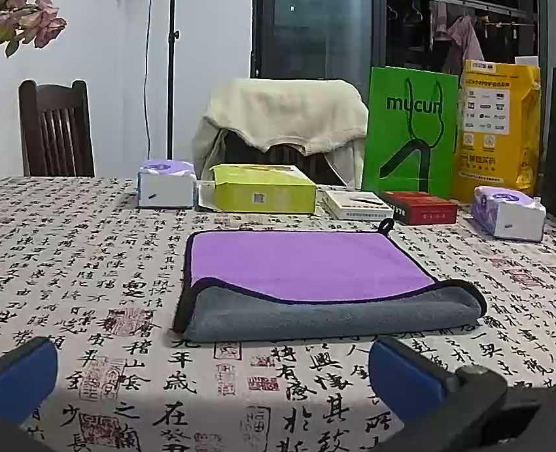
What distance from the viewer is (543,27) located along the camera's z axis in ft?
7.377

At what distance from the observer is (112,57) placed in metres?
1.779

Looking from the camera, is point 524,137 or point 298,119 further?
point 298,119

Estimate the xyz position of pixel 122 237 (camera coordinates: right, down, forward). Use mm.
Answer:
(-202, 16, 615)

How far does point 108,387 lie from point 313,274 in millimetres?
275

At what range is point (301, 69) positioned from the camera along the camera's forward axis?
7.605 ft

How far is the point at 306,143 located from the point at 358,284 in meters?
1.236

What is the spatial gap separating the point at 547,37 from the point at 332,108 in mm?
1583

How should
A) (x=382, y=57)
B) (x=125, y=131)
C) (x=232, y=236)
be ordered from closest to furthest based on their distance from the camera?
(x=232, y=236) → (x=125, y=131) → (x=382, y=57)

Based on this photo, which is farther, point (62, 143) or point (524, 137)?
point (62, 143)

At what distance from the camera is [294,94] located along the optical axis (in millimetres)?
1670

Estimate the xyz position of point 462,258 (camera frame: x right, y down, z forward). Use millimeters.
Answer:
(250, 43, 625)

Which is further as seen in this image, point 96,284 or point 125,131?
point 125,131

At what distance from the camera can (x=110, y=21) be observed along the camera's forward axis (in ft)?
5.654

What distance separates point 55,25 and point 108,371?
0.501 metres

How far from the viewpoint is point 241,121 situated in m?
1.624

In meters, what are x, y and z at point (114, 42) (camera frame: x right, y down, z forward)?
(-0.641, -0.740, 1.777)

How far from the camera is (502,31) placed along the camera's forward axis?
302.3cm

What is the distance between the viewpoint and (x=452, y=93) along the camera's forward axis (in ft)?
2.898

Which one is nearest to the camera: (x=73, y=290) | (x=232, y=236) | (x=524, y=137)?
(x=73, y=290)

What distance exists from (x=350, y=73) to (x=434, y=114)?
155.3 centimetres

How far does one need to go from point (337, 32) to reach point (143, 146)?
1105 millimetres

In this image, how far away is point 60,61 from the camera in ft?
4.120
